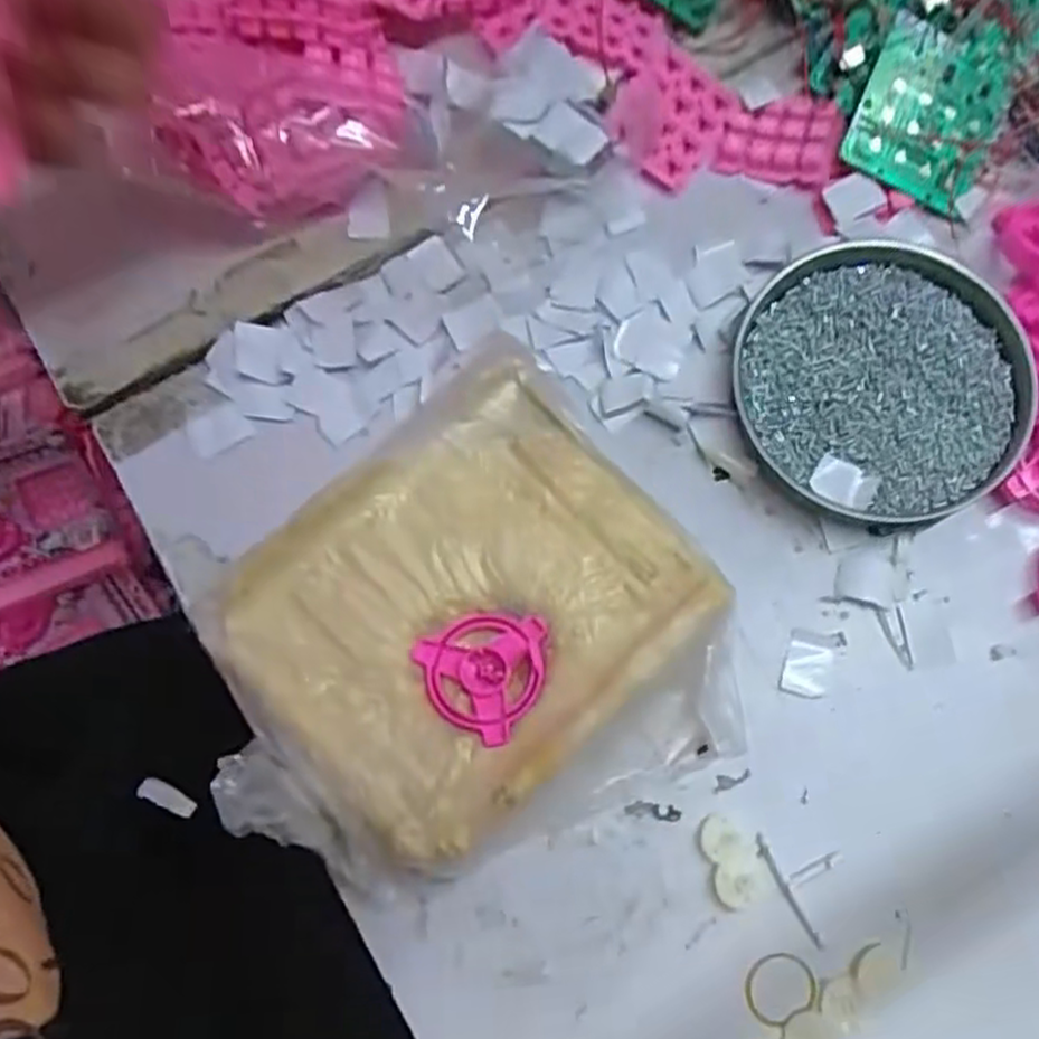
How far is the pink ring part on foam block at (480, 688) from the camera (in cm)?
35.3
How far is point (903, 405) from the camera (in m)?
0.380
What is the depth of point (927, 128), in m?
0.402
